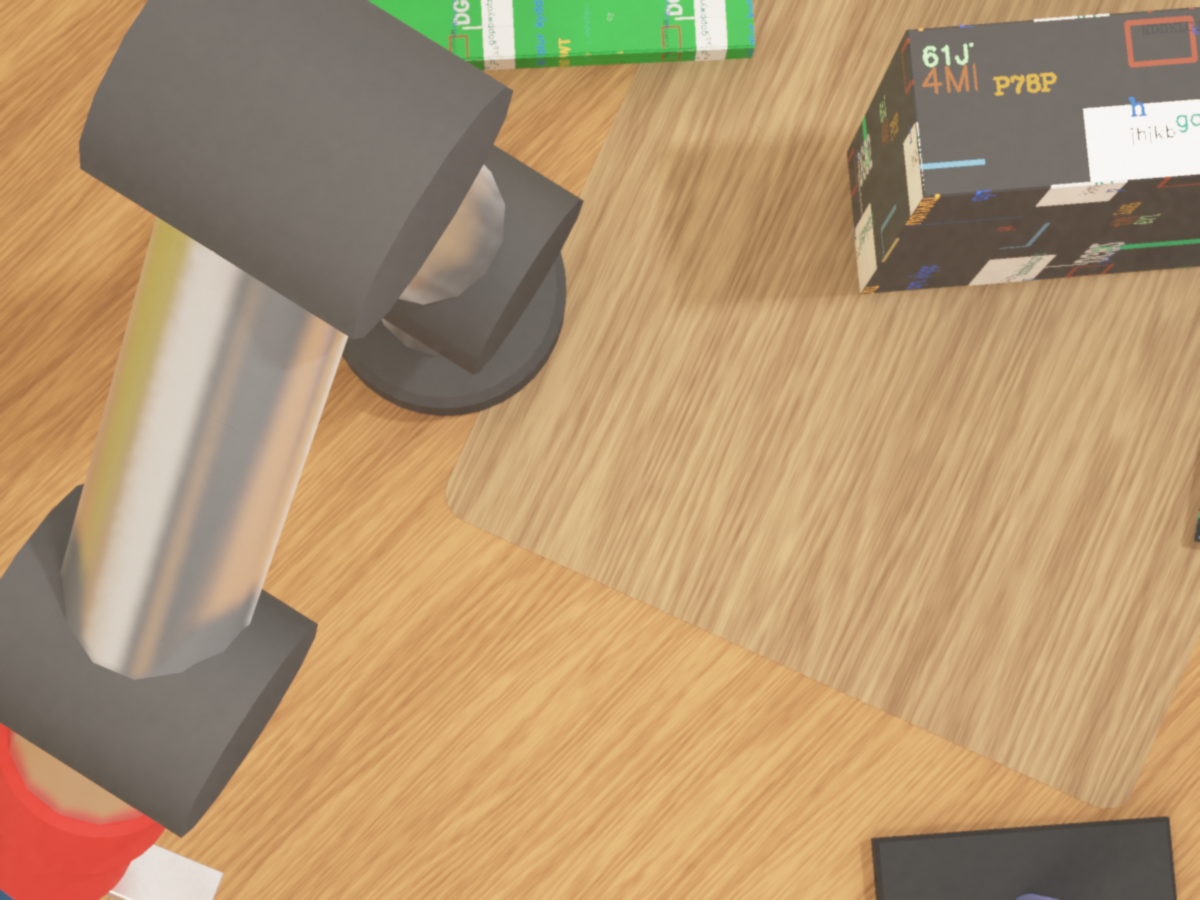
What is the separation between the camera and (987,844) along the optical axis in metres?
1.24

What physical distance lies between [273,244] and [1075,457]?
0.59m

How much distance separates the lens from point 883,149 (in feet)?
3.81

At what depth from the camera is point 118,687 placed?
0.88 m

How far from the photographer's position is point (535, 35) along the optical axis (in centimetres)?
126.5

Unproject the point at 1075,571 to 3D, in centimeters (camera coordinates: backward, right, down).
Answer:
(-126.4, 20.1, 5.1)

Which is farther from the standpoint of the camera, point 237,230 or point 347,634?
point 347,634

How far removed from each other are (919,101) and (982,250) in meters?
0.13

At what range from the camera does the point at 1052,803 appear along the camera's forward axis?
1.25 metres

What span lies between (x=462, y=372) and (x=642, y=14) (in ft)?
0.57

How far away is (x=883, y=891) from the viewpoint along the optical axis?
1.23m

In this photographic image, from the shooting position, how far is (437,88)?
745mm

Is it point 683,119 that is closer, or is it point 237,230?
point 237,230

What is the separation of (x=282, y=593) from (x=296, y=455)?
427 millimetres

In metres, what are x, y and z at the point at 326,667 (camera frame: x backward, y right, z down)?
(-1.253, -0.114, 0.091)

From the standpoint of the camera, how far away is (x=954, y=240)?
116.1cm

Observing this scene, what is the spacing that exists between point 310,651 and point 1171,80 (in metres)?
0.43

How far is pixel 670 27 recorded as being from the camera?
1267 millimetres

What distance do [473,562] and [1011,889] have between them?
26.1 cm

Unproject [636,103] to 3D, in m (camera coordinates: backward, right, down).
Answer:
(-1.282, 0.016, -0.148)
